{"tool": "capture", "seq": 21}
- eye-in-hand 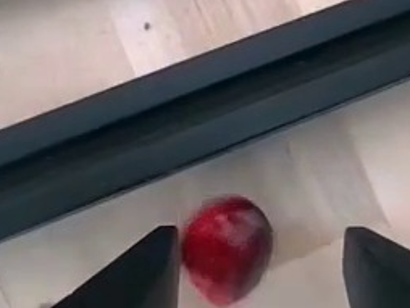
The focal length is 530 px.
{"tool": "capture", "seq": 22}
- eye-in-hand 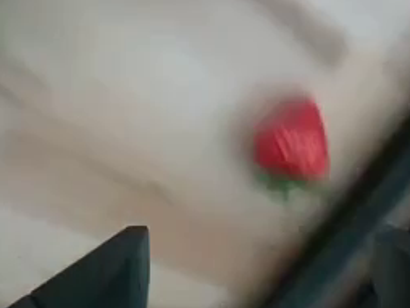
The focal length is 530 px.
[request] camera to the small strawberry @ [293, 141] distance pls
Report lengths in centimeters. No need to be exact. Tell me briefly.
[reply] The camera is separated from the small strawberry @ [293, 141] by 21 centimeters.
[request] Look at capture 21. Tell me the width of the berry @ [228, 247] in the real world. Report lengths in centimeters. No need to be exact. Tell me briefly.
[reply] The physical width of the berry @ [228, 247] comes out to 2 centimeters.
